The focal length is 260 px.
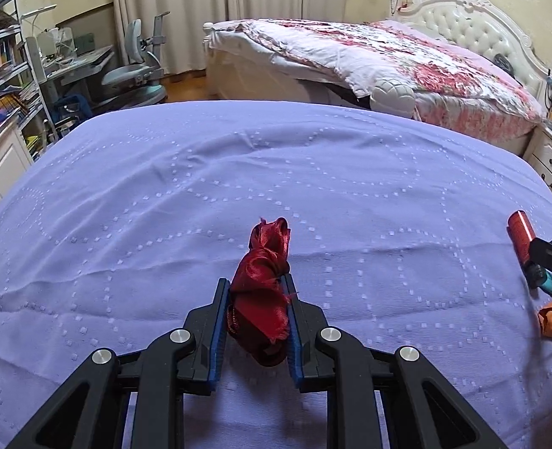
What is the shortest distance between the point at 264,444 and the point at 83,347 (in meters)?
0.108

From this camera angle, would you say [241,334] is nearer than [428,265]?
Yes

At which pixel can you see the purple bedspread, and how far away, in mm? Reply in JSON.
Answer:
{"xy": [208, 200], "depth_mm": 184}

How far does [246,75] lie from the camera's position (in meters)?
1.154

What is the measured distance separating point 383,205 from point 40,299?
25.9 cm

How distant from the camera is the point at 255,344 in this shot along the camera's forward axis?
95 mm

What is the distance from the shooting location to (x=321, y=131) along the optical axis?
25.2 centimetres

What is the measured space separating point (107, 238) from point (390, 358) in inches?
7.06

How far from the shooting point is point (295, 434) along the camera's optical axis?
0.288 ft

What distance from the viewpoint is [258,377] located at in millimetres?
106

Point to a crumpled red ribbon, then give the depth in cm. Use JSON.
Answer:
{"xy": [261, 293], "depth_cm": 10.2}

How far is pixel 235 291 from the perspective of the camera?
4.18 inches

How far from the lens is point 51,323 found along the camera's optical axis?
10.7 centimetres

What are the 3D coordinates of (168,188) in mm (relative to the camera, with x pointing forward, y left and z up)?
(191, 84, 29)

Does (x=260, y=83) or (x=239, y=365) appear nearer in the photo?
(x=239, y=365)

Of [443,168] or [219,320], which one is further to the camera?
[443,168]

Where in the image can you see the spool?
(523,240)

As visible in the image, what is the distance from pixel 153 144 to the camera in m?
0.236

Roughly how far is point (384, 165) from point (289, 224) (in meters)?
0.121

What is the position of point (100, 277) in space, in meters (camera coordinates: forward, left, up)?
(0.135, 0.110, -0.034)
